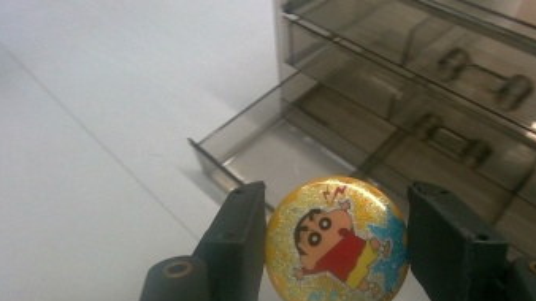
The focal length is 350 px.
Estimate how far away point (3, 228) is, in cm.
19.5
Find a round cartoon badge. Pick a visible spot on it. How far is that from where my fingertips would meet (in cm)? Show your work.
Where the fingertips would meet: pixel (334, 209), depth ≈ 11.2 cm
Round cartoon badge: pixel (336, 263), depth ≈ 8.5 cm
Forward = object depth - fingertip depth = 8.5 - 11.2 = -2.7 cm
Right of the fingertips ≈ -0.2 cm
Down from the fingertips ≈ 1.2 cm
Total distance = √(forward² + right² + down²) = √((-2.7)² + (-0.2)² + 1.2²) = 3.0 cm
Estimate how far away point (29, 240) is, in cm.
19.1
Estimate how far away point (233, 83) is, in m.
0.27
